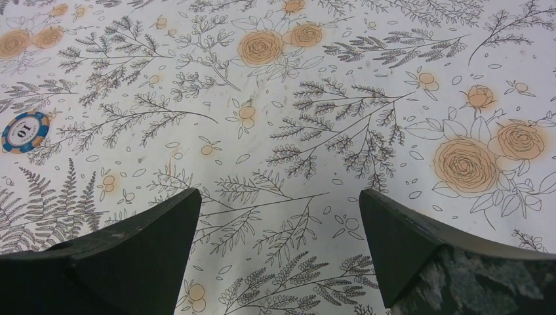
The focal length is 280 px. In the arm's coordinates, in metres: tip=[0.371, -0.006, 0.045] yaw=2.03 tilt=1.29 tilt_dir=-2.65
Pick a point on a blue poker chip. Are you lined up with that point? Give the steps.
Blue poker chip: pixel (25, 130)
Where the gripper would land if lowered straight down: (287, 214)
Gap right in the image ≈ -0.225 m
Gap up in the image ≈ 0.077 m
Image right, in the arm's axes = (cos(yaw), sin(yaw)) = (cos(2.03), sin(2.03)) = (-0.443, 0.896)
Image up, in the arm's axes = (-sin(yaw), cos(yaw)) = (-0.896, -0.443)
Move = gap right · image right + gap up · image up = -0.225 · (-0.443, 0.896) + 0.077 · (-0.896, -0.443) = (0.031, -0.236) m
Goal = tip + move = (0.371, -0.006) + (0.031, -0.236) = (0.402, -0.242) m
Distance to move = √(0.031² + (-0.236)²) = 0.238 m
Lined up (within 0.02 m)? 0.238 ≥ 0.02, so no
